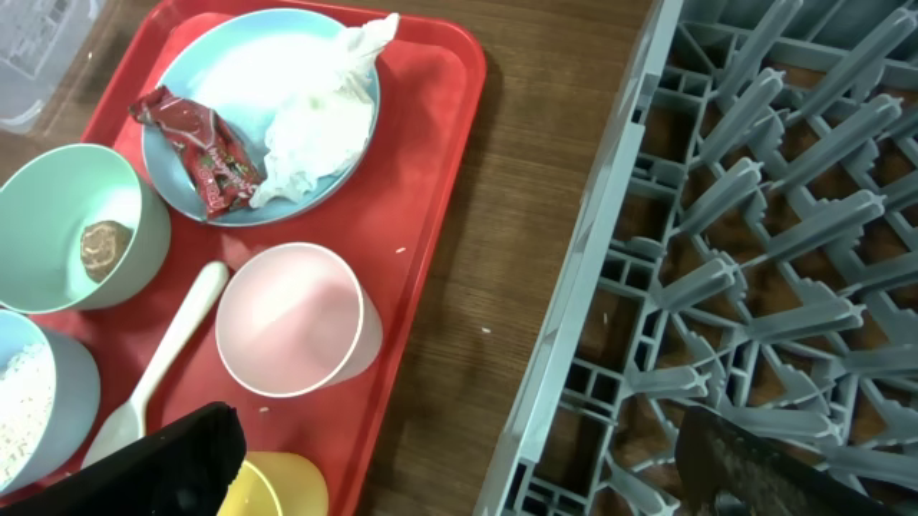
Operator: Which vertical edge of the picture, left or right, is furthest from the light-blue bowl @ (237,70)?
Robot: right
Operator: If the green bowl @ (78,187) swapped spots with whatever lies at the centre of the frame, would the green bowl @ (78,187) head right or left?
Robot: right
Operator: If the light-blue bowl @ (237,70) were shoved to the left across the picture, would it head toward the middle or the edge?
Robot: the edge
